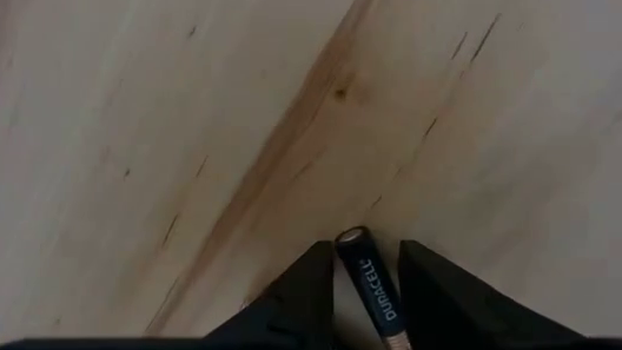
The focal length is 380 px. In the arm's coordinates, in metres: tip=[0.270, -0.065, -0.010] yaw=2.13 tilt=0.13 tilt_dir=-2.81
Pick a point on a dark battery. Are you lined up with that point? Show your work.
Dark battery: at (374, 299)
Where the gripper would land: (363, 257)
Gap right in the picture ≈ 0.001 m
Gap up in the picture ≈ -0.006 m
Picture right, in the arm's axes = (cos(yaw), sin(yaw)) = (cos(2.13), sin(2.13)) = (-0.531, 0.848)
Picture up, in the arm's axes = (-sin(yaw), cos(yaw)) = (-0.848, -0.531)
Move = gap right × picture right + gap up × picture up = 0.001 × (-0.531, 0.848) + (-0.006) × (-0.848, -0.531) = (0.005, 0.004) m
Goal = tip + move = (0.270, -0.065) + (0.005, 0.004) = (0.275, -0.061) m
Distance to move = √(0.005² + 0.004²) = 0.006 m
Lined up (within 0.02 m)? 0.006 < 0.02, so yes
